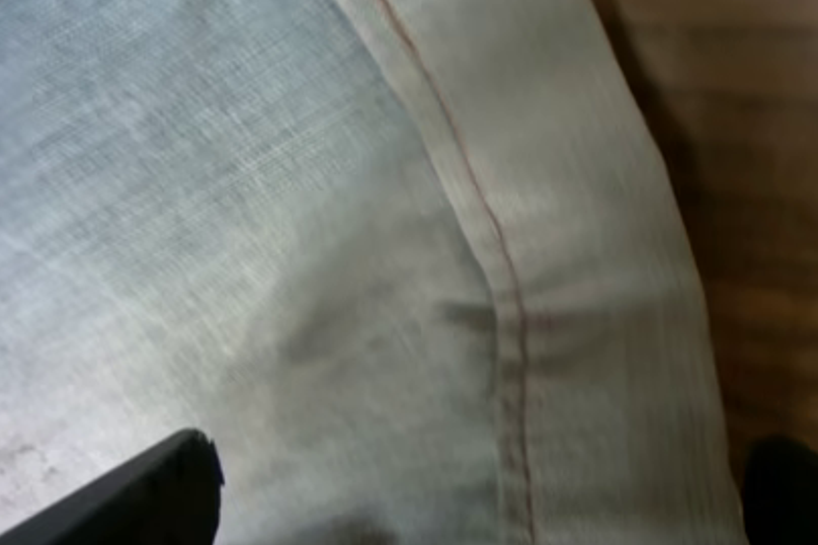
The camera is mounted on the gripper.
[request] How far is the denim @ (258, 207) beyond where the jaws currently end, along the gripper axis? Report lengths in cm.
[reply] 5.1 cm
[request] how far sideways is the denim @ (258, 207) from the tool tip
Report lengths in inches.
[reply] 1.8 in to the left
